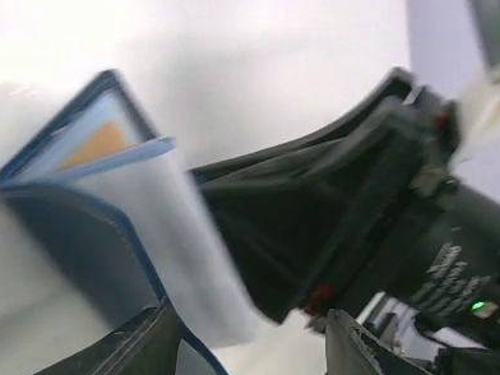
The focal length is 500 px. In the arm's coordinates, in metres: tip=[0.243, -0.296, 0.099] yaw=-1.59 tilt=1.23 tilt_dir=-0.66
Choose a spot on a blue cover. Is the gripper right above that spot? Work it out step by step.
Blue cover: at (88, 236)
Spot straight below the gripper: (51, 295)
Gap right in the picture ≈ -0.001 m
Gap up in the picture ≈ 0.023 m
Picture right, in the arm's axes = (cos(yaw), sin(yaw)) = (cos(-1.59), sin(-1.59)) = (-0.019, -1.000)
Picture up, in the arm's axes = (-sin(yaw), cos(yaw)) = (1.000, -0.019)
Move = gap right * picture right + gap up * picture up = -0.001 * (-0.019, -1.000) + 0.023 * (1.000, -0.019) = (0.023, 0.001) m
Target = tip + move = (0.243, -0.296) + (0.023, 0.001) = (0.266, -0.295) m
Length of the move = sqrt(0.023^2 + 0.001^2) = 0.023 m
Lined up (within 0.02 m)? 0.023 >= 0.02, so no
